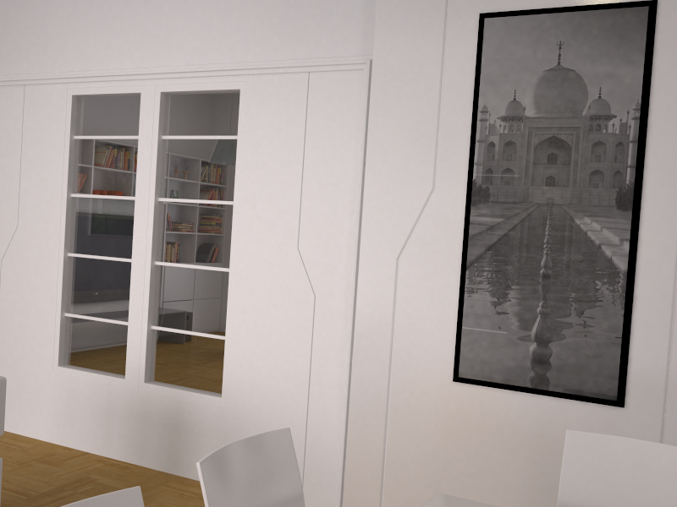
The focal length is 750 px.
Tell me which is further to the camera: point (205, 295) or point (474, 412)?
point (205, 295)

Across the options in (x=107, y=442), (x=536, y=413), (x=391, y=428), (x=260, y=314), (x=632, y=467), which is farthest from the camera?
(x=107, y=442)

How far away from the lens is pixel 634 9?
10.8ft

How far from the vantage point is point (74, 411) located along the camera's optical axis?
5017 millimetres

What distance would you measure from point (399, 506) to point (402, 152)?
70.6 inches

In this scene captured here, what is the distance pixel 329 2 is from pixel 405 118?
2.93 ft

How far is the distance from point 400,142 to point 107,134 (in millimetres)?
2183

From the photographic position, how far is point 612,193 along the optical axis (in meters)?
3.32

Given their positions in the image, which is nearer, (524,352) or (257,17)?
(524,352)

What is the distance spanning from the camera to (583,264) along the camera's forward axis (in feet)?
11.1

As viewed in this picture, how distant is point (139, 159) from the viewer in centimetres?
478

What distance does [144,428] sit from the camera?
15.6ft

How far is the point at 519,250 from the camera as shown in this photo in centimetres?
350

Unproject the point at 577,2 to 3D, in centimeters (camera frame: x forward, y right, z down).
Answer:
(341, 108, -114)

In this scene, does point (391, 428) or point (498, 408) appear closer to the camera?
point (498, 408)

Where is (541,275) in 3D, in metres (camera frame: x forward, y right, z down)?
(3.46, 0.93, 0.10)

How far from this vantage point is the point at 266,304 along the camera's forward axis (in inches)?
171

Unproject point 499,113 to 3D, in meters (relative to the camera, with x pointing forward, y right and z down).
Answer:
(3.55, 0.76, -0.66)

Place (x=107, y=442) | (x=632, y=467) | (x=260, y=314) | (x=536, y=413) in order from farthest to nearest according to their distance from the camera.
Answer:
1. (x=107, y=442)
2. (x=260, y=314)
3. (x=536, y=413)
4. (x=632, y=467)

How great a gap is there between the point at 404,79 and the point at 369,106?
1.01 ft

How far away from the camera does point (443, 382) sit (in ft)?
12.1

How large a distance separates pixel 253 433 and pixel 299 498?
6.77 ft

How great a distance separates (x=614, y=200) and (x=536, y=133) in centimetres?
47
